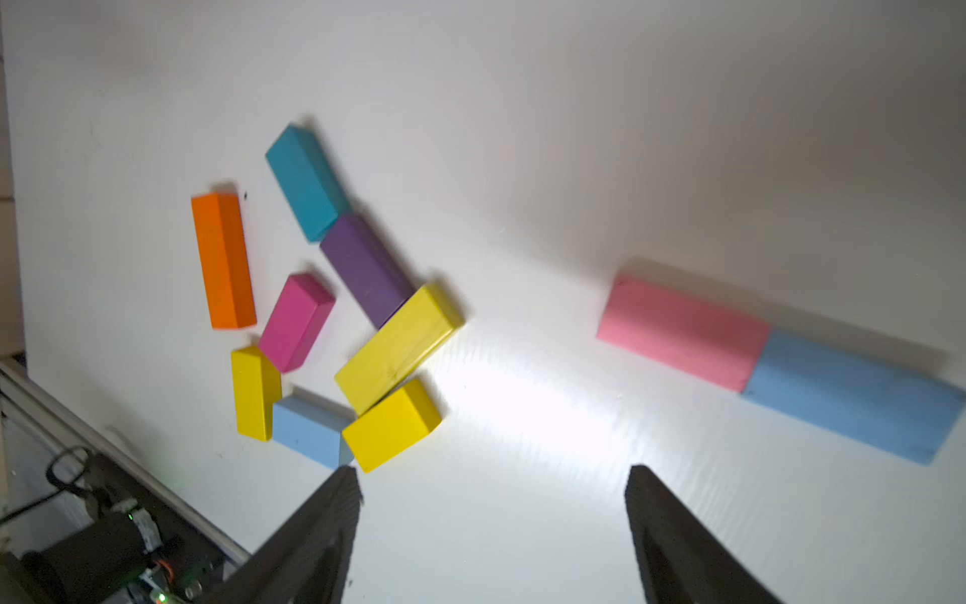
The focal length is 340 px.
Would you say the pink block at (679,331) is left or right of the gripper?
right

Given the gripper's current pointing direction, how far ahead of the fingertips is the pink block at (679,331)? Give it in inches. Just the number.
2.3

